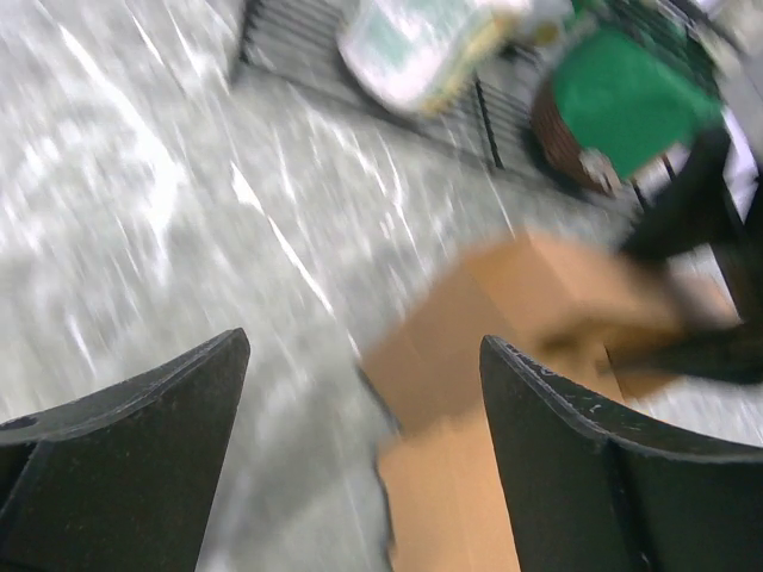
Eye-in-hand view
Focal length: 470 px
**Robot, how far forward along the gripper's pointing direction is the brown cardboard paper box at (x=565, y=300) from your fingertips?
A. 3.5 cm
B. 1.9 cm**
A

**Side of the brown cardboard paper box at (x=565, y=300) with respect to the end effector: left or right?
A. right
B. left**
A

